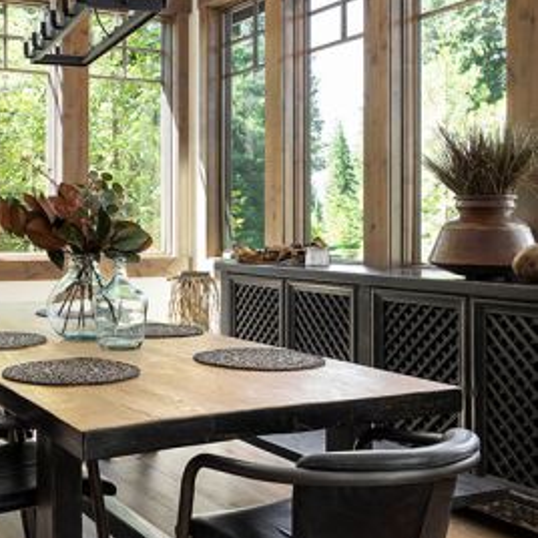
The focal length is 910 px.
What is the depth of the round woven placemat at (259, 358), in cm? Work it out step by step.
Edges: (193, 358), (324, 358)
Actual span ≈ 37.4 cm
Span in the image = 324 - 193 = 131 px
Distance from the camera = focal length · actual span / span in the image = 910 · 37.4 / 131 = 259.8 cm
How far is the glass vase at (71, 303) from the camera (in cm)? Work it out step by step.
Edges: (80, 256), (69, 340)
Actual span ≈ 27.8 cm
Span in the image = √((80 - 69)² + (340 - 256)²) = 85 px
Distance from the camera = focal length · actual span / span in the image = 910 · 27.8 / 85 = 297.6 cm
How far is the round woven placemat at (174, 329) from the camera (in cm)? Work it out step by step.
Edges: (144, 330), (202, 330)
Actual span ≈ 20.6 cm
Span in the image = 202 - 144 = 58 px
Distance from the camera = focal length · actual span / span in the image = 910 · 20.6 / 58 = 323.2 cm
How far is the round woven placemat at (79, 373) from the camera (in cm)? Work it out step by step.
Edges: (1, 375), (139, 369)
Actual span ≈ 35.6 cm
Span in the image = √((139 - 1)² + (375 - 369)²) = 138 px
Distance from the camera = focal length · actual span / span in the image = 910 · 35.6 / 138 = 234.8 cm
